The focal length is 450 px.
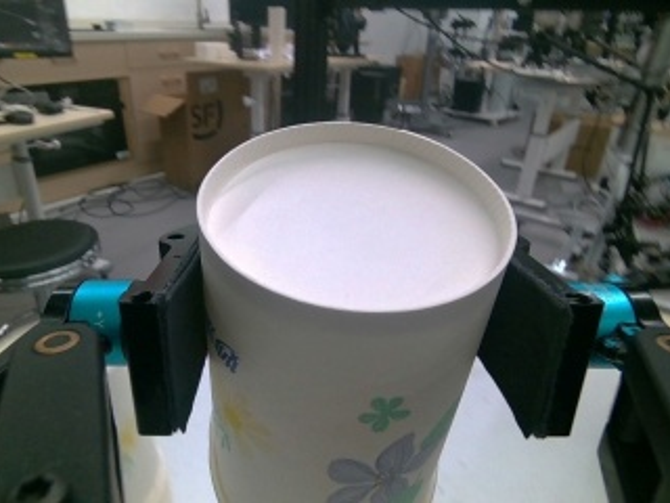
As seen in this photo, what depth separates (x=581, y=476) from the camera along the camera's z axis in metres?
0.362

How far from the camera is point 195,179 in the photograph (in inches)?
99.53

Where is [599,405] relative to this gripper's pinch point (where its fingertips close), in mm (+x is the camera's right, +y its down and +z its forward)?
(239, 134, 320)

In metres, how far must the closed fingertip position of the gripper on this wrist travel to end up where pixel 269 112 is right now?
2.428

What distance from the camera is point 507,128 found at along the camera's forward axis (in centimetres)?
467.0

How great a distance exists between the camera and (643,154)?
1702 millimetres

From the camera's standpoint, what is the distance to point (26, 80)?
6.726 ft

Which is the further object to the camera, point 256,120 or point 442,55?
point 442,55

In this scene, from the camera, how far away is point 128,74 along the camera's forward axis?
2458 mm

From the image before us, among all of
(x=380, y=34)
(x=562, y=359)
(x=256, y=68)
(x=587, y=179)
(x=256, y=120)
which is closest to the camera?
(x=562, y=359)

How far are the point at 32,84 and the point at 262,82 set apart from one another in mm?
1127

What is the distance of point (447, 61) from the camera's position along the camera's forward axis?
486.4 cm

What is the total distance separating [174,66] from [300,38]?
1.693 metres

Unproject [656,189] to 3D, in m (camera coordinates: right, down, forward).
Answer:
(1.785, -0.345, 2.678)

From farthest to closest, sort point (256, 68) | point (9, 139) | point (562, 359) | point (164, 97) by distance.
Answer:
point (164, 97) > point (256, 68) > point (9, 139) > point (562, 359)

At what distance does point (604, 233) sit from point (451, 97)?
3.704 metres

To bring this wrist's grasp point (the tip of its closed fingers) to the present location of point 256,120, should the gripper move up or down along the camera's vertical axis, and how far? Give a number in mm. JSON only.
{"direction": "up", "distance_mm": 651}

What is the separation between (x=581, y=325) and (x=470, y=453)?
1.102 ft

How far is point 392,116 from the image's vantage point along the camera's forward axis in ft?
14.019

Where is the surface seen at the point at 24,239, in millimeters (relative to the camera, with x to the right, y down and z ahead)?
(-782, -29, 1072)

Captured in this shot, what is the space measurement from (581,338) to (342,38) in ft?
13.071

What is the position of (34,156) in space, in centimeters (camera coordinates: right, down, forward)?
(-154.0, -48.9, 218.7)

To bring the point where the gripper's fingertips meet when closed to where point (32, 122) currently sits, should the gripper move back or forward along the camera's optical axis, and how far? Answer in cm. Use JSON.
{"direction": "forward", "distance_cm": 115.3}

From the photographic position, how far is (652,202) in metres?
2.621

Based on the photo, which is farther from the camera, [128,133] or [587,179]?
[587,179]

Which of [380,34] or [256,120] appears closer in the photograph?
[256,120]

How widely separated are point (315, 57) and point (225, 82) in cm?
131.1
